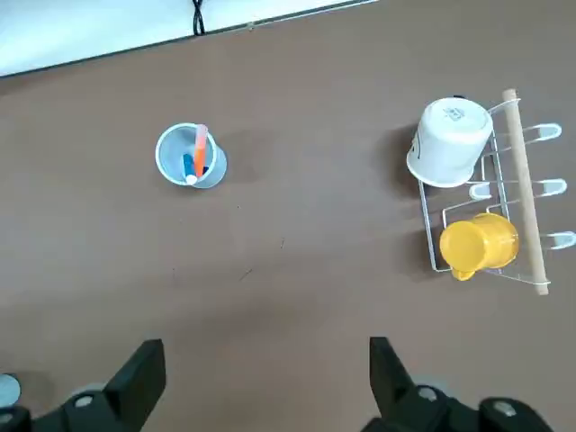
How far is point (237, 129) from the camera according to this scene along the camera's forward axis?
0.595 metres

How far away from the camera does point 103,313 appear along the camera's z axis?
60.8 centimetres

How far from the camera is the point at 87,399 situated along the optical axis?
98 mm

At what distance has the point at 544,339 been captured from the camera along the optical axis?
57.8cm

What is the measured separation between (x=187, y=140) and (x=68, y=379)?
47.4 centimetres

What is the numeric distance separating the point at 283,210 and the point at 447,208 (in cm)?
27.4

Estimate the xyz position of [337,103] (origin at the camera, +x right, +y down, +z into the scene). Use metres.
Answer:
(0.081, -0.194, 0.588)

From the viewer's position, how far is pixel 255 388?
59.8cm

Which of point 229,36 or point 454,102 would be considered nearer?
point 454,102

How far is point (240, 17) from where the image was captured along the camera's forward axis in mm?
592

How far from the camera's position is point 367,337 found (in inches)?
23.22

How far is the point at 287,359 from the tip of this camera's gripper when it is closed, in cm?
47.9

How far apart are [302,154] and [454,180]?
241 millimetres

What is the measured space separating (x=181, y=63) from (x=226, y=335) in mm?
476

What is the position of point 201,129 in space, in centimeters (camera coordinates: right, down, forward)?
(-12.3, -12.3, 48.5)

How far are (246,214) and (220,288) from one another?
5.29 inches

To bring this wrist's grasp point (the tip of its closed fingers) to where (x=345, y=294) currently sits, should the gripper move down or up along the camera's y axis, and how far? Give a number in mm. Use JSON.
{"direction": "down", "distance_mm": 76}

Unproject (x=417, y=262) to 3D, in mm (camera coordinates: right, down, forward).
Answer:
(215, 75, 585)

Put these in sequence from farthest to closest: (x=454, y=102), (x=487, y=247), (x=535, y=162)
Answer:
1. (x=535, y=162)
2. (x=454, y=102)
3. (x=487, y=247)

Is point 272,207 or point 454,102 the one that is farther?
point 272,207

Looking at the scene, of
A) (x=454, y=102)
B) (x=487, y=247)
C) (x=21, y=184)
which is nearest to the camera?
(x=487, y=247)

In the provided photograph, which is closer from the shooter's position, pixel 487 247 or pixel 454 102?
pixel 487 247

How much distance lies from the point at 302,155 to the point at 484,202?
31.4cm

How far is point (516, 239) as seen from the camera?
0.444 meters

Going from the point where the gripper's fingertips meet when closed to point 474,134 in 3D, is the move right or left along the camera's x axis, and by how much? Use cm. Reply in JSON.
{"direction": "right", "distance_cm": 23.3}

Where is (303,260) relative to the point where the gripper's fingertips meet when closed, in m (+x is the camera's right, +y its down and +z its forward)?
(0.033, 0.018, 0.437)

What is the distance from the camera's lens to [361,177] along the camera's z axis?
588 mm
